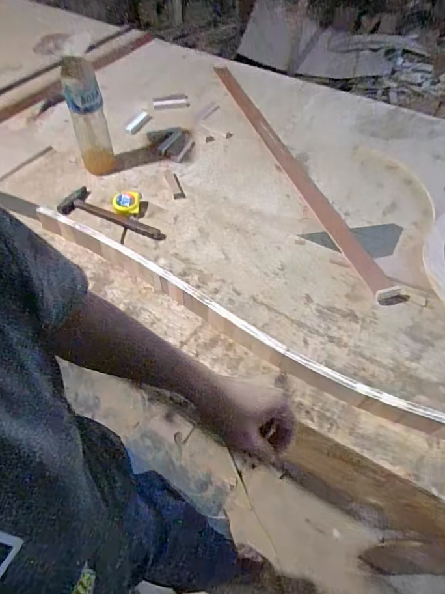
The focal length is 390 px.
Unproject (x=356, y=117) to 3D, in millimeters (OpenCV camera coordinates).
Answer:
(475, -634, 1389)

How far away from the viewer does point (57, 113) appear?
129.9 centimetres

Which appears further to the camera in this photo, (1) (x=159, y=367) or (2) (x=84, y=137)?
(2) (x=84, y=137)

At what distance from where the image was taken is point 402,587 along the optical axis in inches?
48.04

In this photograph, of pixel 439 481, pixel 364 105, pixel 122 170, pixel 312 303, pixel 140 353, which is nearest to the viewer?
pixel 140 353

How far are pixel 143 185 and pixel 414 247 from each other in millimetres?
730

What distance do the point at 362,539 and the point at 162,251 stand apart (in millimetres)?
1125

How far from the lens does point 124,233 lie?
98.0 cm

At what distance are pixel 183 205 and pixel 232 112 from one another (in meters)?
0.476

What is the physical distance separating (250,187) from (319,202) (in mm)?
196

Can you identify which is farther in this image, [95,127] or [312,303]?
[95,127]

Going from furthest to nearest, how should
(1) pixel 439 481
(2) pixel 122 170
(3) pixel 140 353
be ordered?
1. (2) pixel 122 170
2. (1) pixel 439 481
3. (3) pixel 140 353

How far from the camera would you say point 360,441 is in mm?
688

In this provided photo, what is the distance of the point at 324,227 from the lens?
1012 mm

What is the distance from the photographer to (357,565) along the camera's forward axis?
1.238 metres

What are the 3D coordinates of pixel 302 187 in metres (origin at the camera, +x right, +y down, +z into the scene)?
(0.232, -0.314, 1.133)

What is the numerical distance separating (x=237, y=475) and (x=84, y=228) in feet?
3.311

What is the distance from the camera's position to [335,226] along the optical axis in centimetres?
101.9

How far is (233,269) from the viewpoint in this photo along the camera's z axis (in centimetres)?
91.5

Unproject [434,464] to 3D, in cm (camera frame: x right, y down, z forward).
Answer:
(35.7, 28.3, 66.3)

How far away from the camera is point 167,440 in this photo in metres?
1.473

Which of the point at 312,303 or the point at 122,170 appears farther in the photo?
the point at 122,170

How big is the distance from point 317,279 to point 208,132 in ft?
2.119
